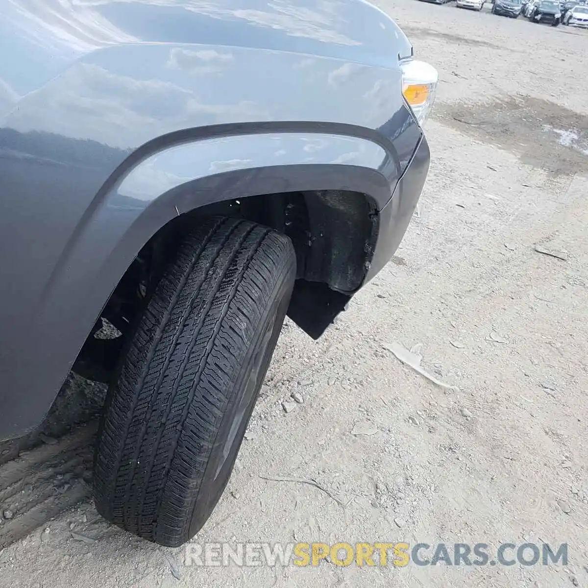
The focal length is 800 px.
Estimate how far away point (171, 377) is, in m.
1.817
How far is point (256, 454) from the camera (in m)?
2.410
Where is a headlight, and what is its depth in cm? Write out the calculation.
Position in the image: (419, 87)
Opposite edges: (415, 60), (423, 124)
Span in pixels = √((423 - 415)² + (124 - 60)²) = 64 px
Real span ≈ 17.0 cm
Depth = focal length · real span / span in pixels = 800 · 17.0 / 64 = 212.5 cm
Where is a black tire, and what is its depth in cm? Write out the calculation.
Position in the image: (193, 380)
Opposite edges: (136, 533), (252, 223)
Span in pixels = √((252 - 136)² + (533 - 223)²) = 331 px
Real span ≈ 77.0 cm
Depth = focal length · real span / span in pixels = 800 · 77.0 / 331 = 186.1 cm
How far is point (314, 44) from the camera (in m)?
1.789
